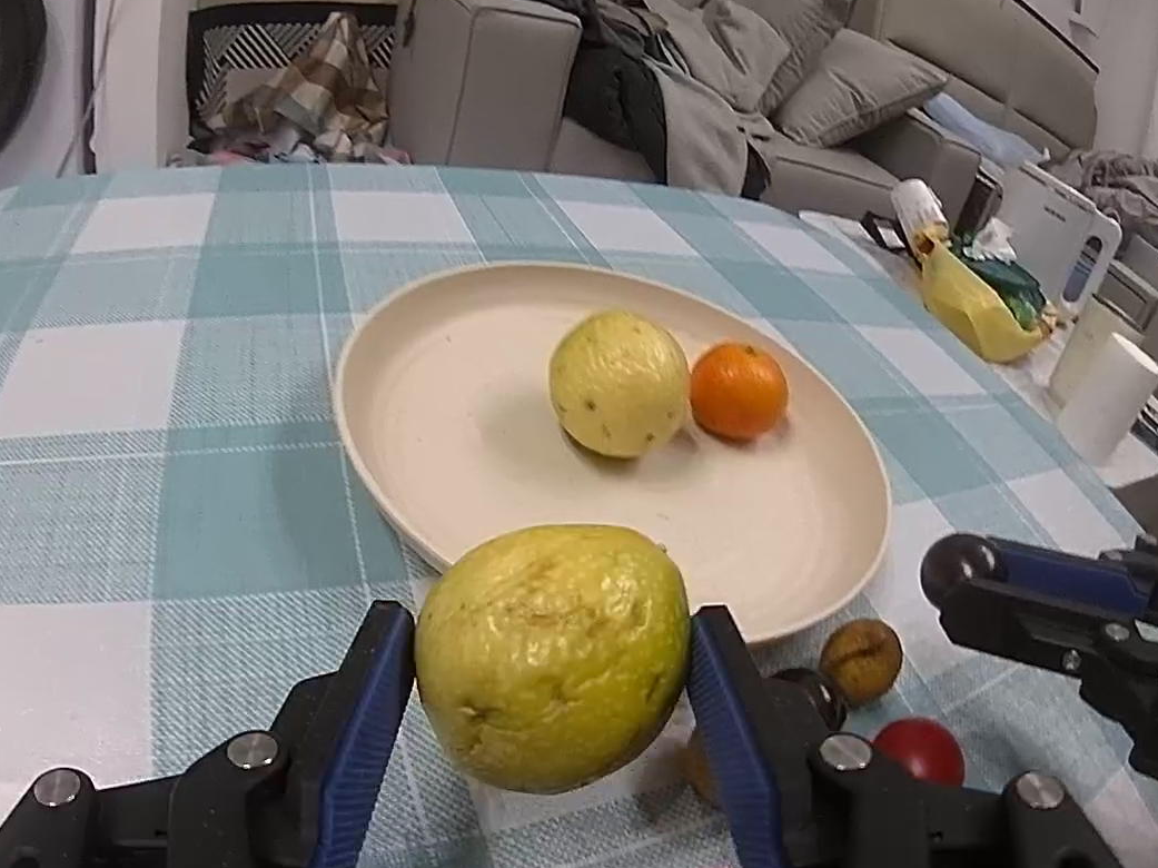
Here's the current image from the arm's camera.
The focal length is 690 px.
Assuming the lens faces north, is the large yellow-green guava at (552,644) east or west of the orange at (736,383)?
West.

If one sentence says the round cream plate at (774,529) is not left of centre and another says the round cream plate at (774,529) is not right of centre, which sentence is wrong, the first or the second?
The second.

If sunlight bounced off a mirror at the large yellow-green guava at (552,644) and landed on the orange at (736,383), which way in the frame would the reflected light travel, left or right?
Right.

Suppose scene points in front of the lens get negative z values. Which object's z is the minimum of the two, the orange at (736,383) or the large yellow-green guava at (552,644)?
The orange.

